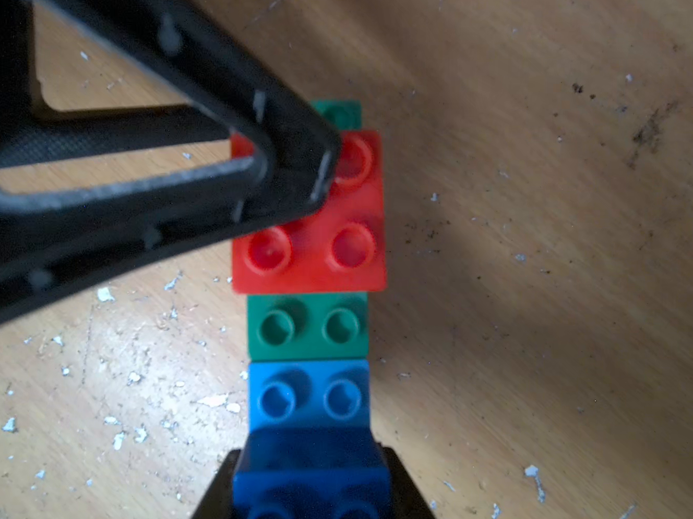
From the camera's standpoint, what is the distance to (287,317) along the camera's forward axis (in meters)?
0.083

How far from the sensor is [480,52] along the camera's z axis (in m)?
0.174

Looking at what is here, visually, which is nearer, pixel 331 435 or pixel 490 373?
pixel 331 435

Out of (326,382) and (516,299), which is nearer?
(326,382)

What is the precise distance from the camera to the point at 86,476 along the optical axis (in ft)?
0.506

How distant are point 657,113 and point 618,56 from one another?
3.0 cm

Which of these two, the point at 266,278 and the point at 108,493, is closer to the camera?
the point at 266,278

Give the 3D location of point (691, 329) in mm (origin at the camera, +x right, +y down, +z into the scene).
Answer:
(150, 29, 176)

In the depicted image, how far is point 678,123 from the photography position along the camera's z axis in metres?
0.179

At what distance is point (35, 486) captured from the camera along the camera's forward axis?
0.500 feet

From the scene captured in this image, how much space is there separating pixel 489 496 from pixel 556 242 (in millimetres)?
112

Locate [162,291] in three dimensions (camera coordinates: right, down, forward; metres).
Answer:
(-0.090, 0.014, 0.160)

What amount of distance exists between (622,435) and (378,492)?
155 mm

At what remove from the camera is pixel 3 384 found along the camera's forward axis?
0.153 meters

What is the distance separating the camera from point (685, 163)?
7.05 inches

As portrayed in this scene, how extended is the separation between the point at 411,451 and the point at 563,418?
6.9cm

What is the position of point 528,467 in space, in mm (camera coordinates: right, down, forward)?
(80, 88, 169)

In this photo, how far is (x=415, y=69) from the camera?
0.563 ft

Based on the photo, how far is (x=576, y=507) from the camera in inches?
6.69

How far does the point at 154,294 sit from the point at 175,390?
4.5 centimetres
